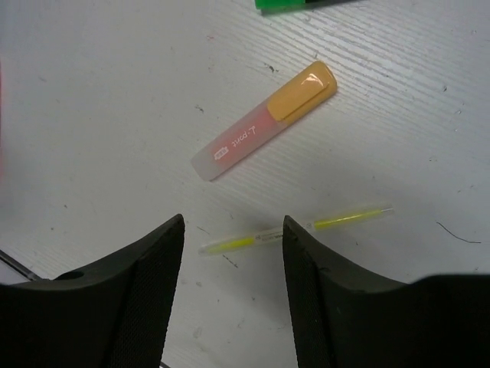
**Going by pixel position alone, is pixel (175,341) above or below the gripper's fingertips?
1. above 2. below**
2

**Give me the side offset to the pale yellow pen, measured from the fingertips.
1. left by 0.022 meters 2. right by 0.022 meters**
2

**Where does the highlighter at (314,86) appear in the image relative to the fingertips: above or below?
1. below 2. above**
2

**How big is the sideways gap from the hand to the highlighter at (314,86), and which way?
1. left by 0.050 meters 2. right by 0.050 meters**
2

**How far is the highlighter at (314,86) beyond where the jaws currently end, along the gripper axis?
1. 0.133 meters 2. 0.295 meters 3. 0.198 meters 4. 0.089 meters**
4

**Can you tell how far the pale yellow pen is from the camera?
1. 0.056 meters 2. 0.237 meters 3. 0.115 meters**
2

